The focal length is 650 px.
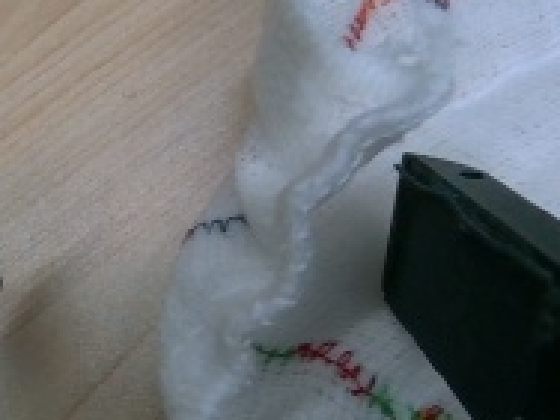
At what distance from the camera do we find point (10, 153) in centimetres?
11.6

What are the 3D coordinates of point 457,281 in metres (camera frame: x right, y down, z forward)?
(0.022, 0.009, 0.089)

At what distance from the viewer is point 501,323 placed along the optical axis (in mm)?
81

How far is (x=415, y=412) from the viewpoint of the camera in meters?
0.09

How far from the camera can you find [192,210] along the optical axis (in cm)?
11.7

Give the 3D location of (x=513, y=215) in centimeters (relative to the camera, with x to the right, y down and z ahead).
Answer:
(2.8, 0.1, 8.5)

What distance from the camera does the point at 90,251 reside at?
0.364ft

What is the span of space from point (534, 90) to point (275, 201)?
6.6 cm

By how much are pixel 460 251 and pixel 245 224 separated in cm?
3.1

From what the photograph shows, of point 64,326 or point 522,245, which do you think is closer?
point 522,245

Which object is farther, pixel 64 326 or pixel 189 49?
pixel 189 49

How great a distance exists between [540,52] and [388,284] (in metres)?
0.07

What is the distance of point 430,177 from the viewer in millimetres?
97

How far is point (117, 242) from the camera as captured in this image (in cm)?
11.2

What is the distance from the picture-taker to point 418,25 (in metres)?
0.12

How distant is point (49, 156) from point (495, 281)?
0.08 meters

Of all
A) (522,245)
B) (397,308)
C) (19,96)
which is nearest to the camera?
(522,245)

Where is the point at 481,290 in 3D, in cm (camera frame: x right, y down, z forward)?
(2.4, 1.0, 8.5)

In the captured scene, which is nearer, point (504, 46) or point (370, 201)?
point (370, 201)

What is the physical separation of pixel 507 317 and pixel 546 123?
2.57 inches

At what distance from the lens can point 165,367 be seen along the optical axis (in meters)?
0.10

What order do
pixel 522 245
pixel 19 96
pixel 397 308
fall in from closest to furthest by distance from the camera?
pixel 522 245
pixel 397 308
pixel 19 96

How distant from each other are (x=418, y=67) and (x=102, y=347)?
70mm
